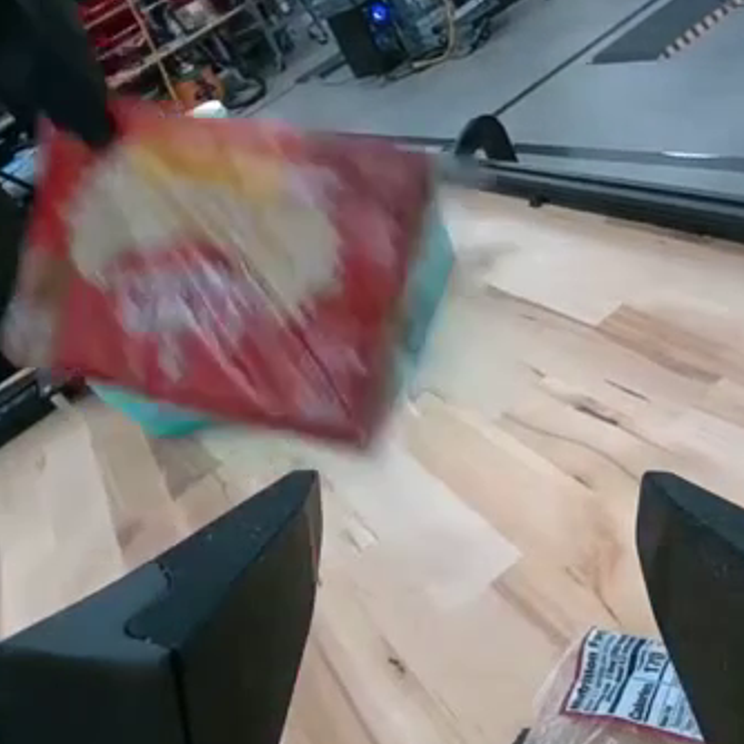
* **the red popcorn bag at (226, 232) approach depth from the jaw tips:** 14.2 centimeters
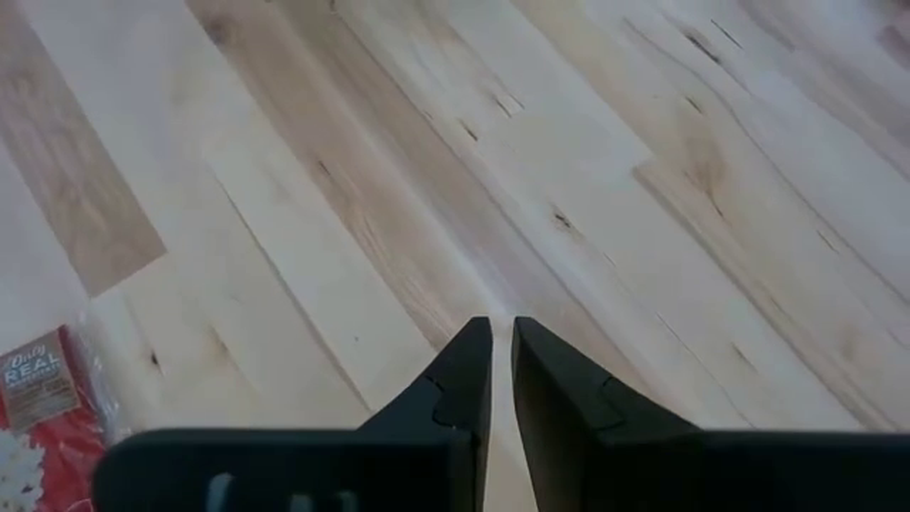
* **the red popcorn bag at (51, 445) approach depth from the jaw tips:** 8.4 centimeters
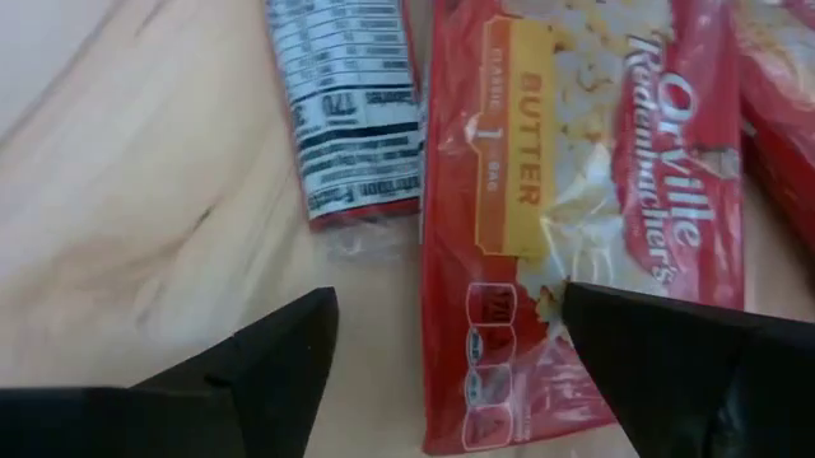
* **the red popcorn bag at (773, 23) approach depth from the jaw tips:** 9.1 centimeters
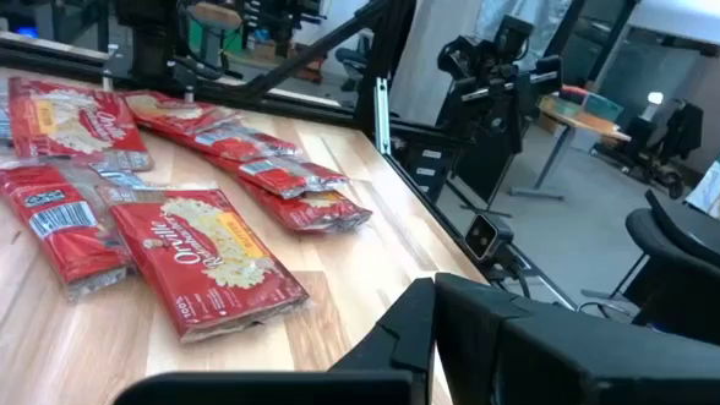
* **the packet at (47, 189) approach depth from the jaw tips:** 22.7 centimeters
